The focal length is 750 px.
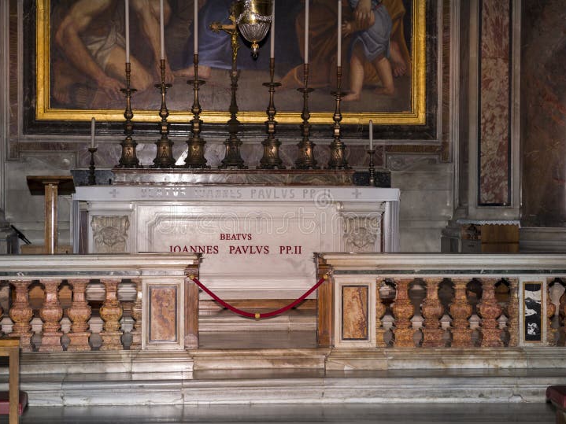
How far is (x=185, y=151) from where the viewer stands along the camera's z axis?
402 inches

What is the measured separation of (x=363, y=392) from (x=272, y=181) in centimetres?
285

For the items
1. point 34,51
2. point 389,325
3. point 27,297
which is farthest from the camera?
point 34,51

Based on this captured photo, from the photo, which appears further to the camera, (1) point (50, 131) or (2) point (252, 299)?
(1) point (50, 131)

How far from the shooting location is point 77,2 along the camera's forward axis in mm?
10126

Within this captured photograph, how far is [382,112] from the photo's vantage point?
10524mm

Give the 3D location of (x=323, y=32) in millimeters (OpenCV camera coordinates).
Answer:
(569, -2496, 10491)

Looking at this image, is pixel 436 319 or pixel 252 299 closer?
pixel 436 319

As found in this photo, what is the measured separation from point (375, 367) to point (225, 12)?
20.6 ft

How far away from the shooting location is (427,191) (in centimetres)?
1058

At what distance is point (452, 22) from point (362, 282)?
595 cm

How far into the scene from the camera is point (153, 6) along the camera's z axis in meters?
10.3

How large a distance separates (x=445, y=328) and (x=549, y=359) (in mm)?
825

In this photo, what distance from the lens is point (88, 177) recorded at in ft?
30.2

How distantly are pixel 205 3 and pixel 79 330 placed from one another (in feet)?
20.0

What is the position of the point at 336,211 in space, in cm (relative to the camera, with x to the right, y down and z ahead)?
(53, -1, 749)

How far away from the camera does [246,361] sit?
5.66 meters

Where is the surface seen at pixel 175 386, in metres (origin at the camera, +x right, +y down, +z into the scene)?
(-0.75, 1.23, 5.30)

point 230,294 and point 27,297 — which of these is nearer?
point 27,297

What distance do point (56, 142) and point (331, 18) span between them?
4139mm

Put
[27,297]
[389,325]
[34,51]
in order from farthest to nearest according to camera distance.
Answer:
[34,51] → [389,325] → [27,297]

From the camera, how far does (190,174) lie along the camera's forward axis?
7.63 metres

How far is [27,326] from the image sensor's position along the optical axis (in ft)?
18.2
